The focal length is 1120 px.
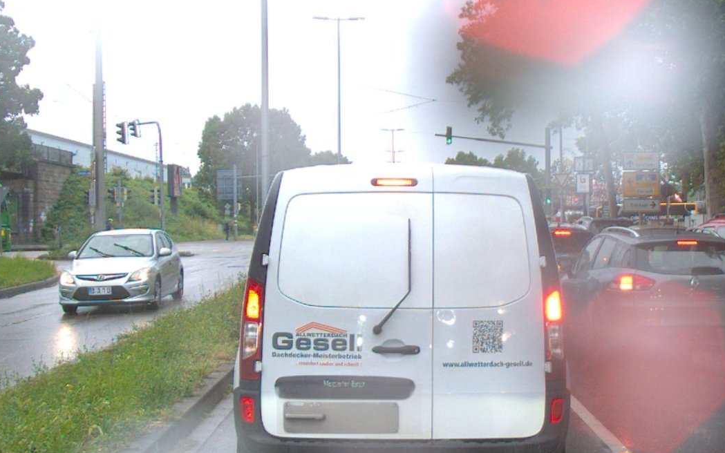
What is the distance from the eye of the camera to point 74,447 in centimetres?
612

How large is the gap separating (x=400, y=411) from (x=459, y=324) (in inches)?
19.5

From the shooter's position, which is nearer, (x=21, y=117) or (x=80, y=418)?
(x=80, y=418)

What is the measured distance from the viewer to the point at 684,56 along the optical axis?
33192 mm

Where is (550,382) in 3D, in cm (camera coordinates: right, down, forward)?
(93, 73, 545)

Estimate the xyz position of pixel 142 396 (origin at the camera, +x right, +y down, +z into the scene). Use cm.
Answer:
(-154, 113, 790)

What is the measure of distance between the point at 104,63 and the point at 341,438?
49860 mm

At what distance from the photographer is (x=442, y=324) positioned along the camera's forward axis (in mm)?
5454

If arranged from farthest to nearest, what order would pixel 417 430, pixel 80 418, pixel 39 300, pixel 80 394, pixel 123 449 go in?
pixel 39 300 → pixel 80 394 → pixel 80 418 → pixel 123 449 → pixel 417 430

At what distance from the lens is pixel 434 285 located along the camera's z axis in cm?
546

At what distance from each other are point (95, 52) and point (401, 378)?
49.9 meters

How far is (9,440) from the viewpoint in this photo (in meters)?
6.57

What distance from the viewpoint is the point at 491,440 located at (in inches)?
214

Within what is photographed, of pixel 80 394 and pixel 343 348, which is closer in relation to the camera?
pixel 343 348

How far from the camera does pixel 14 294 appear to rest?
28329 mm

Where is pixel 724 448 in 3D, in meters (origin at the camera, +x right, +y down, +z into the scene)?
(3.67, 2.15, 11.14)

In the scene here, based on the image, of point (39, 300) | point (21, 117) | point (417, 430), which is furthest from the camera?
point (21, 117)

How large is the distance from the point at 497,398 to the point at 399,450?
54cm

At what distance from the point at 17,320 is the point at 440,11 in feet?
53.2

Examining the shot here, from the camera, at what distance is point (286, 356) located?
548 cm

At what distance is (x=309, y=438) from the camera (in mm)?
5455

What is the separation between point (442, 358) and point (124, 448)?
2.32 metres
